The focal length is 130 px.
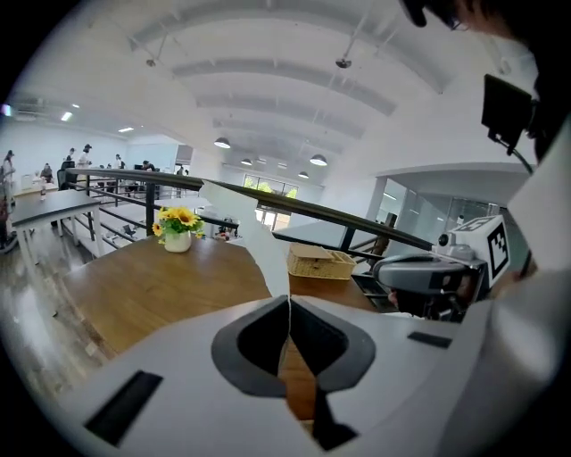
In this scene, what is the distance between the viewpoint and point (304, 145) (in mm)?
5035

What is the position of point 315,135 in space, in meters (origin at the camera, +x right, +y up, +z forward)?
(1.056, 3.403, 4.199)

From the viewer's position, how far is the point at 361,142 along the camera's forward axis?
3.450 meters

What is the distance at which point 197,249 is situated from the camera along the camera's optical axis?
20.52 inches

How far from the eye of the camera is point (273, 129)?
4407 mm

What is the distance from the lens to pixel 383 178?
2996 millimetres

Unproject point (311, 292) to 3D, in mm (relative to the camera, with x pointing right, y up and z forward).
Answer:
(93, -225, 453)

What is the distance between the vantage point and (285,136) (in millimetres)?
4672

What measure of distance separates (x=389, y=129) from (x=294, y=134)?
10.750 ft

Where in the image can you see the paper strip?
(269, 263)

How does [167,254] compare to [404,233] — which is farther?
[404,233]

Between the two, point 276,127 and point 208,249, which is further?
point 276,127

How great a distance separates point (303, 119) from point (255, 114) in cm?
161.6

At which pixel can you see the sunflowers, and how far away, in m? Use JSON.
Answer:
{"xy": [177, 228], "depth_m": 0.417}

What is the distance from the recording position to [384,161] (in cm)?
248.9

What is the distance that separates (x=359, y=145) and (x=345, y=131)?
652mm

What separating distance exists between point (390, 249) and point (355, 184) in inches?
90.56

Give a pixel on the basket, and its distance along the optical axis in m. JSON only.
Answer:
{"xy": [320, 263], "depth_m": 0.528}

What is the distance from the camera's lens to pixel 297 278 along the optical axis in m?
0.517

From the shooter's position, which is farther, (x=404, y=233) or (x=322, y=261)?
(x=404, y=233)
